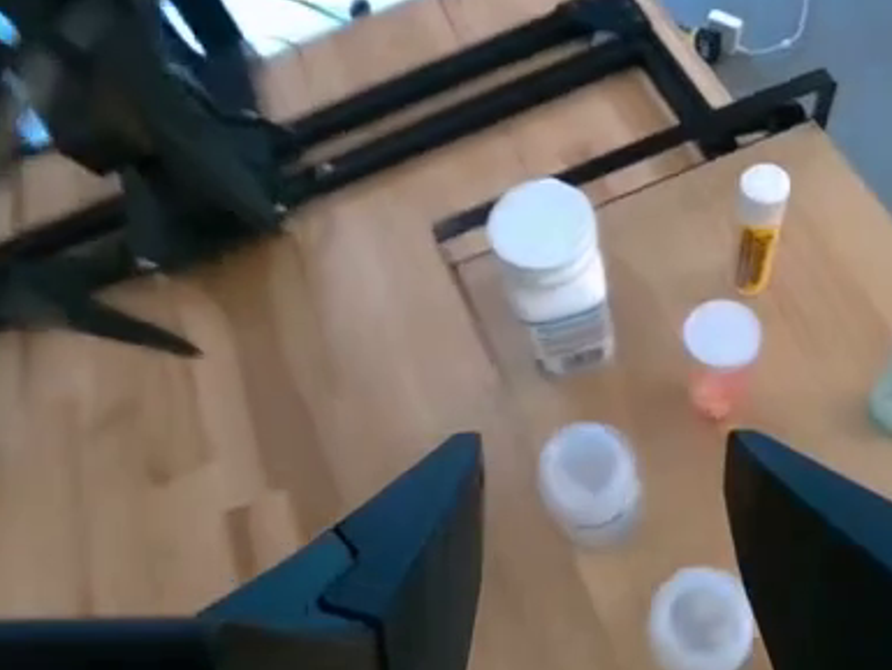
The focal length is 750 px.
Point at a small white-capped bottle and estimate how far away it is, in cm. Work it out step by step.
Position in the image: (543, 219)
Edges: (505, 289), (601, 262)
Size in pixels = sqrt((601 - 505)^2 + (289 - 262)^2) = 100 px
True size: about 3.7 cm
Distance = focal length * true size / size in pixels = 750 * 3.7 / 100 = 27.8 cm
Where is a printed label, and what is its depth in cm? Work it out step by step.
Position in the image: (568, 339)
Edges: (535, 353), (611, 330)
Size in pixels = sqrt((611 - 535)^2 + (353 - 330)^2) = 79 px
True size: about 3.2 cm
Distance = focal length * true size / size in pixels = 750 * 3.2 / 79 = 30.4 cm
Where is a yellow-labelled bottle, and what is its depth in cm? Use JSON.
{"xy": [765, 184], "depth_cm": 27.9}
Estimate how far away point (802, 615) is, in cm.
8.2
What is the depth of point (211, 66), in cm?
62.7
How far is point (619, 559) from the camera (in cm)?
29.3
